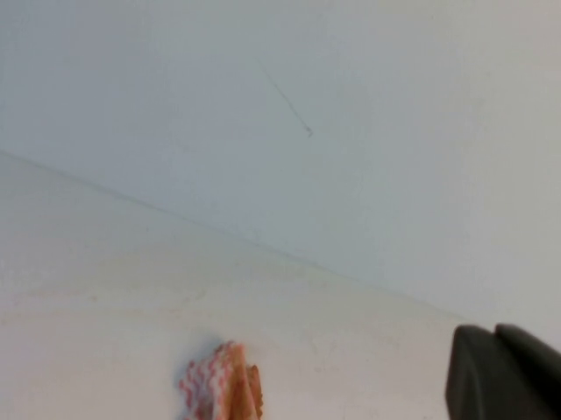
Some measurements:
### Work out how far the point at [275, 31] is from the camera's viewpoint. Roughly is fine.
~53cm

### How much is the distance from the point at [275, 31] to the point at [177, 66]? Roughly is fine.
~13cm

### From where this photo was taken, how far away is the point at [157, 336]? Roughly is fine.
~56cm

### Report the depth value at the point at [202, 55]. Roughly is fine.
~58cm

### What's the z-distance of the point at [81, 304] from the camera? Roughly is fine.
~58cm

### the point at [276, 182] or the point at [426, 70] nearer to camera
the point at [426, 70]

### Is the point at [177, 66] at less than 100cm from the camera? Yes or no?
yes

